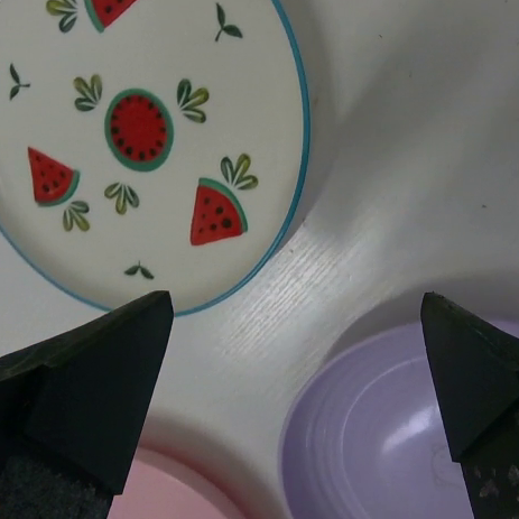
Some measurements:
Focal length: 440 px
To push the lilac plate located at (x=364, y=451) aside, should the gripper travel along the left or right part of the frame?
Right.
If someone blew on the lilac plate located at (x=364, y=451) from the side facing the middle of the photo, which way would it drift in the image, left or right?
Right.
